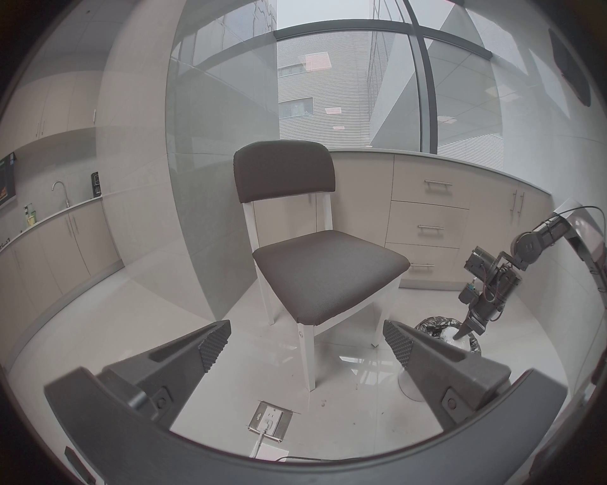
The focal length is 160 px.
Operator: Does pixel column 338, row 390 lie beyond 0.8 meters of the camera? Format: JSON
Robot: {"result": false}
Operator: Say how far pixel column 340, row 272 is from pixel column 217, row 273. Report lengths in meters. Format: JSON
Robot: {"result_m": 0.628}
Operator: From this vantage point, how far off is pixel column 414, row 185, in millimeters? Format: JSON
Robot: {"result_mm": 662}
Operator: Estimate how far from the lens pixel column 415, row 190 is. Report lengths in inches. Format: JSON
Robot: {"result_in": 26.4}
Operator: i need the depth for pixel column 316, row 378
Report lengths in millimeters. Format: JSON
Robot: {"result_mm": 506}
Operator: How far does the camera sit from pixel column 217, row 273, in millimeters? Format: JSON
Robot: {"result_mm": 743}
